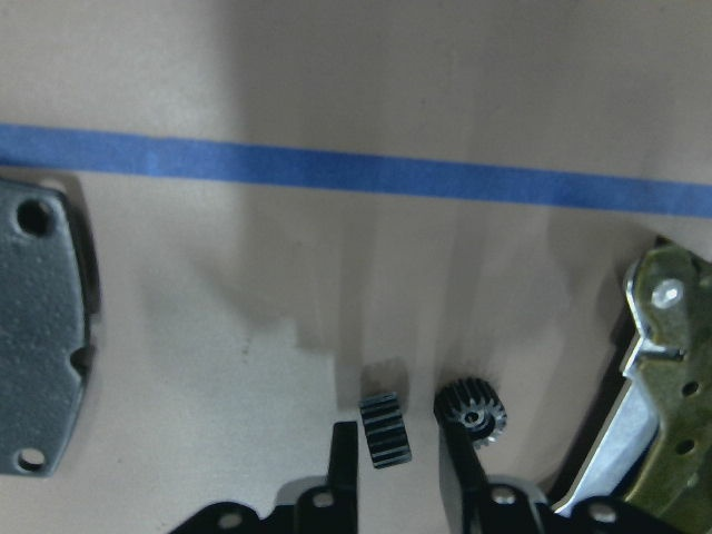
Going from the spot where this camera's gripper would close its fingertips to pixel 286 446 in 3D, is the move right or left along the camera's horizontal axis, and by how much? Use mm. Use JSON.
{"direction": "left", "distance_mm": 36}

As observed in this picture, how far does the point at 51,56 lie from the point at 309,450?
13.1 centimetres

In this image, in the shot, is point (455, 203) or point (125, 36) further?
point (455, 203)

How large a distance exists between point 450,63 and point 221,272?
3.06 inches

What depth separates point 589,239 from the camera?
0.15 m

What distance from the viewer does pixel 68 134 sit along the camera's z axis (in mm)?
117

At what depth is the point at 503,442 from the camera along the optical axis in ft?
0.59

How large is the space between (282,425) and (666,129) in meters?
0.14

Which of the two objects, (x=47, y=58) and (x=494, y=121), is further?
(x=494, y=121)

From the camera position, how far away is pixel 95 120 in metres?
0.12

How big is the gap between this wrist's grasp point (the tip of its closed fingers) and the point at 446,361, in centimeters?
3.2

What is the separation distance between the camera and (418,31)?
118mm

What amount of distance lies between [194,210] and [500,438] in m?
0.13

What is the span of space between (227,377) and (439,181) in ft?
0.27

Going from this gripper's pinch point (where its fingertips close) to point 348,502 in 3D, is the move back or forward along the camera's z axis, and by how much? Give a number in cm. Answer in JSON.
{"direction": "back", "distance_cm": 4.7}

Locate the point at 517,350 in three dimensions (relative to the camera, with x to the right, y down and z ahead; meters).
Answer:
(0.050, 0.026, 0.163)

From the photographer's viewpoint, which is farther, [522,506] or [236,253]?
[236,253]

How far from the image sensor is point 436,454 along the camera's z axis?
17.9 centimetres

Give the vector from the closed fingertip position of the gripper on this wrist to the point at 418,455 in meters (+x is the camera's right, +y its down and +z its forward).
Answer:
(0.008, 0.007, 0.018)

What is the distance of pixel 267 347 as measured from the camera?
0.15 m

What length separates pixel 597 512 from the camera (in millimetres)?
103

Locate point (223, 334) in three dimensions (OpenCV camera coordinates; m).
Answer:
(-0.038, 0.018, 0.146)

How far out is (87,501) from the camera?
166 millimetres

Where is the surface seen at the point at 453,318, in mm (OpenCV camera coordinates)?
(28, 15, 155)

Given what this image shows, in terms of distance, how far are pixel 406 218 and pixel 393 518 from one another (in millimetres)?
118
